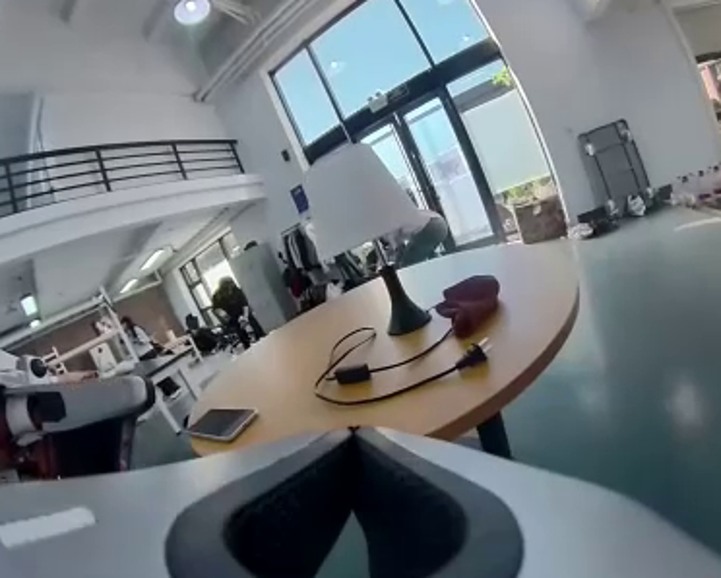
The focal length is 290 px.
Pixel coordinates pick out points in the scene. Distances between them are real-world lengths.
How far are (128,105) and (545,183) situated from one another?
6225mm

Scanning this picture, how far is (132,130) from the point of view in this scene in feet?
11.299

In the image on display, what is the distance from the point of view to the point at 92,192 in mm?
2907

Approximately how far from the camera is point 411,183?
4.081 metres

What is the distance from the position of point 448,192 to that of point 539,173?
1242 mm

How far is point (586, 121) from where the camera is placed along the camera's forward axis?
2.625m

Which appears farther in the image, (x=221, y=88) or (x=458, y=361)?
(x=221, y=88)

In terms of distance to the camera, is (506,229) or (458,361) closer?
(458,361)

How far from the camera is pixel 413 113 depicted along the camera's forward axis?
3743 mm

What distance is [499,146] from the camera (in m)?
3.417

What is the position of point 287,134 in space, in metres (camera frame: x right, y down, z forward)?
(-1.195, -2.548, 4.426)

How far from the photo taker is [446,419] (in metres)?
0.282

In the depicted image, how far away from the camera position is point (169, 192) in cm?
354.8

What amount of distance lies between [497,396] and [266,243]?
541.4 cm

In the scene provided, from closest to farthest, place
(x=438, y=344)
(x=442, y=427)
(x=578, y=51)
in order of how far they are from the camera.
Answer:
(x=442, y=427) < (x=438, y=344) < (x=578, y=51)

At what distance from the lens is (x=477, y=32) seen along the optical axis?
2929 mm

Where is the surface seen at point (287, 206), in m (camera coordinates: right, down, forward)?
(-1.248, -1.418, 4.843)

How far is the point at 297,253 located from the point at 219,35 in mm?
4463

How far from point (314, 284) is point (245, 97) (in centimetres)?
364.0

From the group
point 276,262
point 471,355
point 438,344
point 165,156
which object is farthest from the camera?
point 276,262

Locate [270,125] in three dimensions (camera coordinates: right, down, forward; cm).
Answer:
(-153.1, -279.8, 448.8)

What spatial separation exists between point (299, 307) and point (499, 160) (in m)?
4.023

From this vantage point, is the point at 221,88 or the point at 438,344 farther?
the point at 221,88
